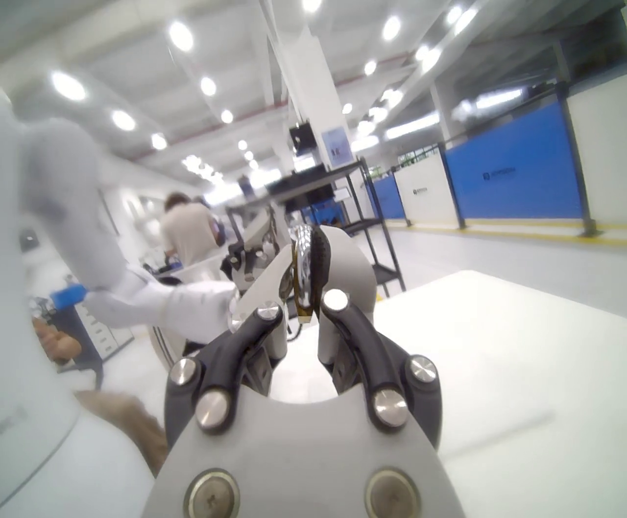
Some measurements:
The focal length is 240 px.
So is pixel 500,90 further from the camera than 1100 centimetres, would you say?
No
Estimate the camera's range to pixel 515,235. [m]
Close to 2.173 metres.
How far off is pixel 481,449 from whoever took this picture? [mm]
241 millimetres or so.
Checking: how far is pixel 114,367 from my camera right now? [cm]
That's 267.1 centimetres.
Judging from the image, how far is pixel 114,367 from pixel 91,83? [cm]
My estimate is 388.3 centimetres.
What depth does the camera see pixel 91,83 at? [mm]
Roughly 3069 millimetres.
